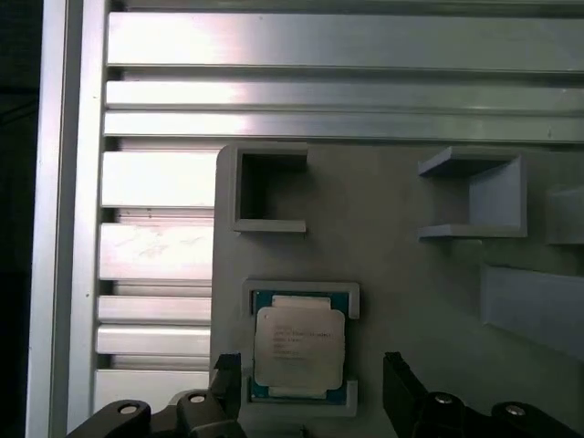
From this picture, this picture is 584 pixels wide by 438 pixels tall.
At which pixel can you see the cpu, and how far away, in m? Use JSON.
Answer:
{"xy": [299, 348], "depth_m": 0.175}

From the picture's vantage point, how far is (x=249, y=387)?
0.178m

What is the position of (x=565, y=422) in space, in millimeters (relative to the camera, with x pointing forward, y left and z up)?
(188, -144, -104)

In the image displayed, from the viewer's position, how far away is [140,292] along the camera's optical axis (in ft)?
0.657

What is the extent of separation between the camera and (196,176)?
20.1 cm

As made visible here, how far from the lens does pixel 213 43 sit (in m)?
0.204

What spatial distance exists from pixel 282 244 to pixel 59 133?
0.139 meters

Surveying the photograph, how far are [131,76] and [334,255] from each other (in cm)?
15.3

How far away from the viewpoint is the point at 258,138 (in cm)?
20.2

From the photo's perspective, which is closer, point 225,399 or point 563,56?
point 225,399

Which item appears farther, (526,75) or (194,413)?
(526,75)

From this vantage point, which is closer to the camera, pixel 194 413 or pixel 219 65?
pixel 194 413

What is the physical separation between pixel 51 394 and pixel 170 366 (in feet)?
0.218

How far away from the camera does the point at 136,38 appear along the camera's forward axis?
0.668ft

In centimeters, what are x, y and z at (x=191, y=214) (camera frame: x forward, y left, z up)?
(20.1, 5.5, 0.4)

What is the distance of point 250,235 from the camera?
192 mm

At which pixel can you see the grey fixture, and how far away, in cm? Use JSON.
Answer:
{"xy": [410, 301], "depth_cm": 19.0}

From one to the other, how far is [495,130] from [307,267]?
130 millimetres

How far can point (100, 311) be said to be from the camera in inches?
7.82
